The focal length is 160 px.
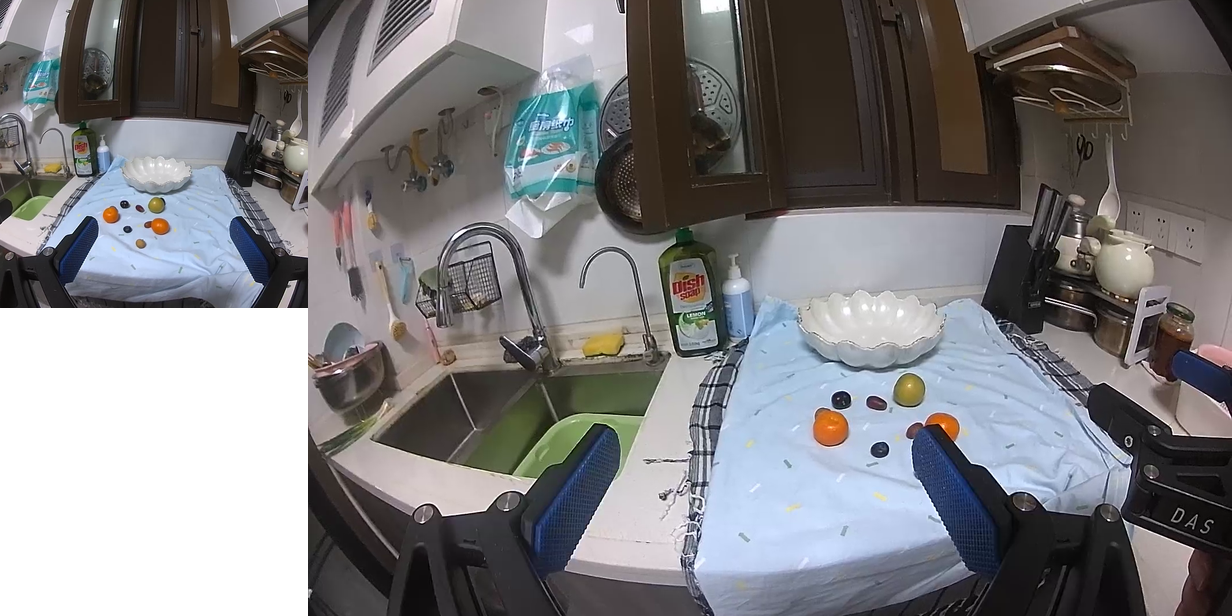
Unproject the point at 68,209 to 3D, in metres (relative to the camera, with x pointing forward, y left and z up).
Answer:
(0.453, 0.286, -0.175)

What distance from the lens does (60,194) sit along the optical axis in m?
0.541

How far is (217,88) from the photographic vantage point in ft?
2.494

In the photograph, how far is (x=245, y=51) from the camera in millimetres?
525

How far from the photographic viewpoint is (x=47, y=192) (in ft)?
2.380

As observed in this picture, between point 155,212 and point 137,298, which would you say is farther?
point 155,212

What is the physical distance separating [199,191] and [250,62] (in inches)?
24.08

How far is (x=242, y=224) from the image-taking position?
85 mm

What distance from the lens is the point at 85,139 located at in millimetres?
656

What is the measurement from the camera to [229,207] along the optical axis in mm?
471

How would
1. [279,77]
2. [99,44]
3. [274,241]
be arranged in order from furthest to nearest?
1. [99,44]
2. [279,77]
3. [274,241]

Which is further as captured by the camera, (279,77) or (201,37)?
(201,37)

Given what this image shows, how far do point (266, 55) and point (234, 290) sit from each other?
69.9cm

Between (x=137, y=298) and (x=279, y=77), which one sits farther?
(x=279, y=77)

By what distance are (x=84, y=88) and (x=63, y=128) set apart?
282 millimetres

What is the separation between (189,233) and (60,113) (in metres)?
0.568

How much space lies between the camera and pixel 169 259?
288mm

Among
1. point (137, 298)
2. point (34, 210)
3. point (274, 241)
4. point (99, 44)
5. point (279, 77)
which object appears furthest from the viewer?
point (34, 210)

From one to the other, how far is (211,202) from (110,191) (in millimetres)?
367

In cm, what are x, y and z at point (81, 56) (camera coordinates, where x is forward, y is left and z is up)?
(47.7, 27.2, 36.9)

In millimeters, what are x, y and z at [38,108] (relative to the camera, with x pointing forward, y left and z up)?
(642, 592, 242)

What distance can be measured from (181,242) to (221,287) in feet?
0.513

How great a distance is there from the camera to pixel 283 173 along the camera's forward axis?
1.748 ft
